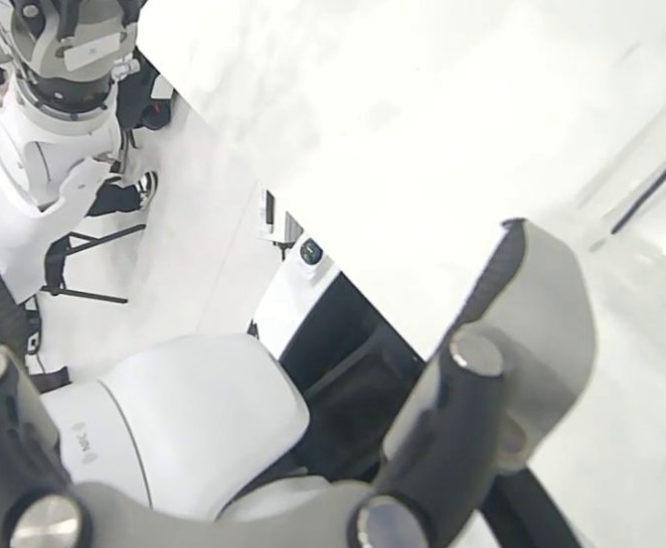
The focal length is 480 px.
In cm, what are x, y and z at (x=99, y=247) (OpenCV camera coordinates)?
(-150.4, -18.0, 265.3)

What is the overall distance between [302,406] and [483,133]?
1.202ft

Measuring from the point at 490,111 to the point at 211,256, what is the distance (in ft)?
5.255

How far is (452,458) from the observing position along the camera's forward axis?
7.5 cm

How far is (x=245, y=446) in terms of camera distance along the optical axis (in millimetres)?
444

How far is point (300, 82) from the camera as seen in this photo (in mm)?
342

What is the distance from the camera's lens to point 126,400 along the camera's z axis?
0.415m

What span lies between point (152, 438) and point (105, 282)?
8.360 feet

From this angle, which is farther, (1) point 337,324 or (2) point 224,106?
(1) point 337,324

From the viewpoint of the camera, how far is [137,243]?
2221 mm

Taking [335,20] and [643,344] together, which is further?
[335,20]

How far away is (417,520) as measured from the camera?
6.8cm

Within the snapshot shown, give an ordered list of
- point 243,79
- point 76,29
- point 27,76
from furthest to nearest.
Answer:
point 243,79 → point 27,76 → point 76,29

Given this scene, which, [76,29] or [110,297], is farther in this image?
[110,297]

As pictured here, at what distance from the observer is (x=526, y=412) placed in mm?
87

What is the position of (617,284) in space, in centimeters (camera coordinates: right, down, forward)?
(11.7, 0.1, 22.5)

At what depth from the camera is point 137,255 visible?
7.333 feet

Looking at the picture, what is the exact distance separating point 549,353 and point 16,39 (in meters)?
0.299

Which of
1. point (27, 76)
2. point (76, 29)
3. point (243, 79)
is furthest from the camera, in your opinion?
point (243, 79)

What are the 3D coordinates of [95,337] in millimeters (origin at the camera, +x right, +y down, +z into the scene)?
(-1629, 430, 2866)

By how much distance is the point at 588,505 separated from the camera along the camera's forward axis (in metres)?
0.243

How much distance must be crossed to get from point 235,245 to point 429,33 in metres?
1.416

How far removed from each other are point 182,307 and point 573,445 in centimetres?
189.4
